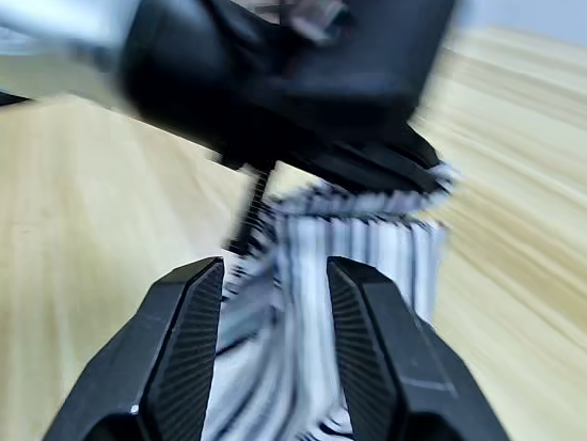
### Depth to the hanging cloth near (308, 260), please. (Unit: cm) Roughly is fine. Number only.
14

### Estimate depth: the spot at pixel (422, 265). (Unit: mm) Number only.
152

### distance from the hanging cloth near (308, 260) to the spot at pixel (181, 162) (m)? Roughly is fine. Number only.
0.22

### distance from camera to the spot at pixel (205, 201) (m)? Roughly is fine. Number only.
0.27

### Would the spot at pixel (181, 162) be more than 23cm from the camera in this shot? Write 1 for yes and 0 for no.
1

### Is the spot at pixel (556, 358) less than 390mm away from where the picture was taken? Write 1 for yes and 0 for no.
1

